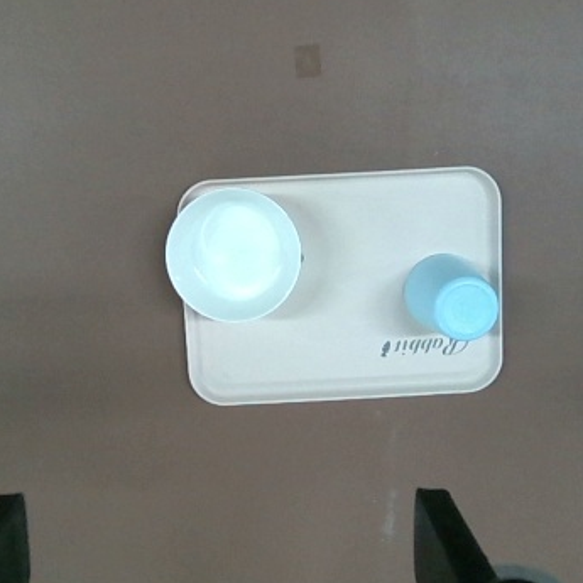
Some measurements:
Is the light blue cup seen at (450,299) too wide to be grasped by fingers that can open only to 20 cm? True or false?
false
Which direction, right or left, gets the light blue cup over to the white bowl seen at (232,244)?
left
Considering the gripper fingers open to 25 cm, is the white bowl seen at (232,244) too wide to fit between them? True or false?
false
